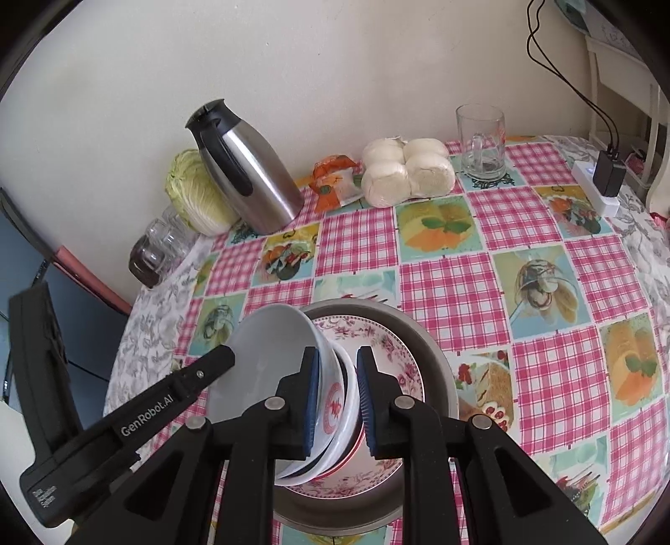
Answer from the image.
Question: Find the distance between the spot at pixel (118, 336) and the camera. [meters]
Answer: Approximately 1.10 meters.

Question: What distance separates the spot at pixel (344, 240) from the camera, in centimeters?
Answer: Its depth is about 39 centimeters.

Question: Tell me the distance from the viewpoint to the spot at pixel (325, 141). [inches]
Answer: Around 20 inches.

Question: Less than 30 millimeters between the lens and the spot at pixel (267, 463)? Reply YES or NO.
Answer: NO

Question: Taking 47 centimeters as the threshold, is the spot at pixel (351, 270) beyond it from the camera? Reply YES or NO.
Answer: NO

